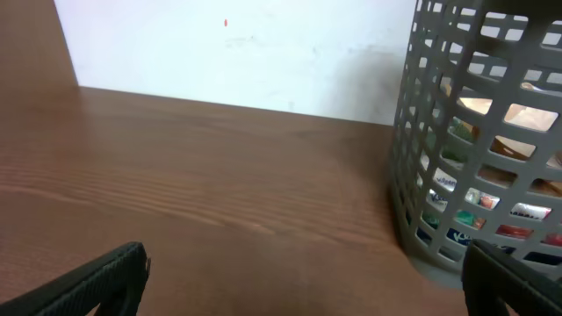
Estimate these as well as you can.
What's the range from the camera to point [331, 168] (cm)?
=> 45 centimeters
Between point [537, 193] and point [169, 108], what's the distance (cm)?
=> 60 centimeters
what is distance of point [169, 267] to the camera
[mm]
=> 280 millimeters
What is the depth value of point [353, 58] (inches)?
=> 22 inches
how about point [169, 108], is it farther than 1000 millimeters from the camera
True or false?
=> False
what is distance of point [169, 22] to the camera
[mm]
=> 573 millimeters
